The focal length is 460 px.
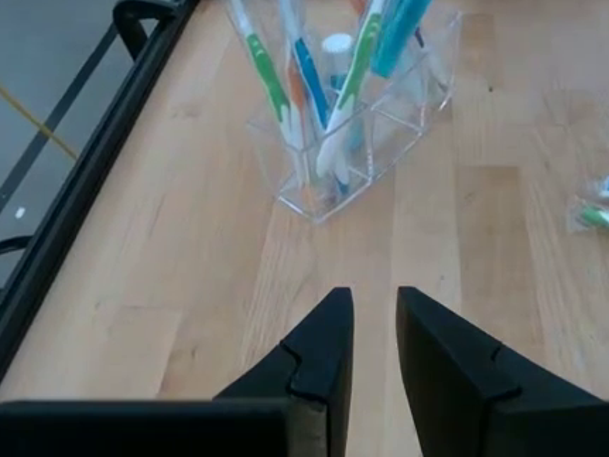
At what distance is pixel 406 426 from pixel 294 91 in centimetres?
21.0

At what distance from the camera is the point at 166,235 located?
361 millimetres

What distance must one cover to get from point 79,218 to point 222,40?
25.5 cm

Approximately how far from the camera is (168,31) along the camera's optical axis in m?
0.51

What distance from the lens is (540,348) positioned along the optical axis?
0.27 m

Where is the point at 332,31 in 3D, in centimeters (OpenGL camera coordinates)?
(3.0, 21.0, -48.4)

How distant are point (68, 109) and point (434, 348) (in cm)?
216.8

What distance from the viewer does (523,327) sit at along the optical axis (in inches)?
10.79

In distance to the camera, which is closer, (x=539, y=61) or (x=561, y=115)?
(x=561, y=115)

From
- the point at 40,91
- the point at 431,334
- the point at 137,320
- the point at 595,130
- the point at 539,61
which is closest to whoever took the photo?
the point at 431,334

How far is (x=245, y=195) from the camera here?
37.3cm

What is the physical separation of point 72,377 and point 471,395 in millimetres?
309

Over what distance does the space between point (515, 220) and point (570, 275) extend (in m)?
0.05

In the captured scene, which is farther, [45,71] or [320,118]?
[45,71]

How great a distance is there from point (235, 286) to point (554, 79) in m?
0.33

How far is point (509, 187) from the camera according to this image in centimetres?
33.5

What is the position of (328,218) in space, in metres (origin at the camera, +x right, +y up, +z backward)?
(0.018, 0.008, -0.346)

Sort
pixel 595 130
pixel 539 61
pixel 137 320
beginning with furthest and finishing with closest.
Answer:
pixel 539 61
pixel 595 130
pixel 137 320

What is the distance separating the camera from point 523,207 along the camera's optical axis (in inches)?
12.72

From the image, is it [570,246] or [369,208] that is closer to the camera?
[570,246]

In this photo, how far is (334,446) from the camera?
0.227 ft

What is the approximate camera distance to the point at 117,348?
0.31 metres

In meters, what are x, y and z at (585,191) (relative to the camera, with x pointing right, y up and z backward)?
(0.205, 0.027, -0.321)
